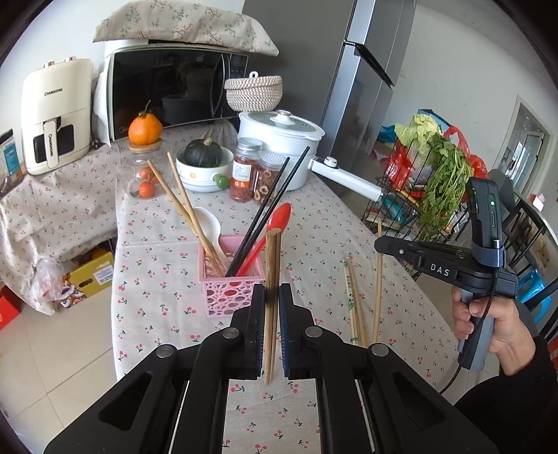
Distance from camera to the pink perforated utensil basket @ 228,291: does it exceed 0.5 metres?
Answer:
no
Where along the depth axis is the spot at pixel 230,73, counting from the camera (m)? Just the number.
Answer:
0.535
What distance separates the spot at pixel 414,84 from the camera (m)? Just the number.
Answer:
1.835
How far does the camera sit from the white spoon @ 209,223 (m)? Just the number.
Answer:
0.266
How do the microwave @ 171,91 and the spot at pixel 368,141 compare, which is closer to the camera?
Answer:
microwave @ 171,91
